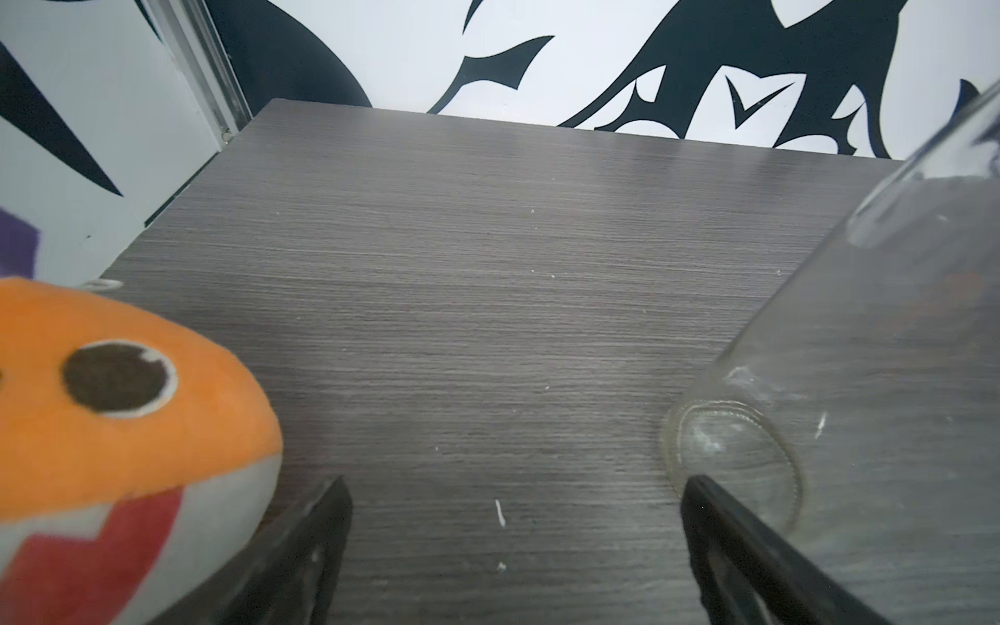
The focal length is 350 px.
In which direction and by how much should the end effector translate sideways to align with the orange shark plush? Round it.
Left: 10 cm
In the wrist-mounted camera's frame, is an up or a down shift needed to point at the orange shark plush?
Up
